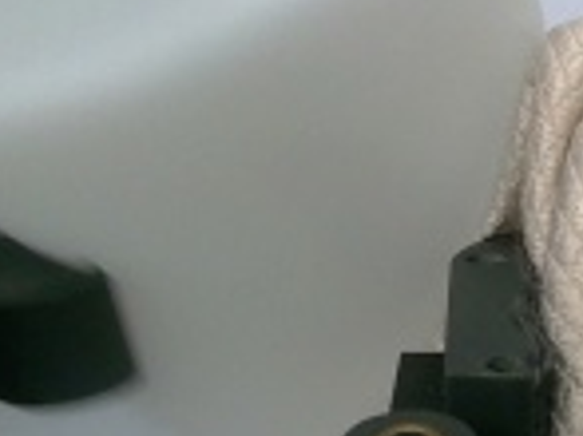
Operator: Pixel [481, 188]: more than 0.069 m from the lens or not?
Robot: yes
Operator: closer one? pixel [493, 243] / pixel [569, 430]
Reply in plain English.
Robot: Looks like pixel [569, 430].
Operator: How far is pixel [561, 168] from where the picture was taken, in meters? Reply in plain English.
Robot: It's roughly 0.092 m from the lens.
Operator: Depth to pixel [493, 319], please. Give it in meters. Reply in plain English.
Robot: It's 0.080 m away.
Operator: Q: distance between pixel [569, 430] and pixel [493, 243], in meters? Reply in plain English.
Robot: I'd say 0.029 m.
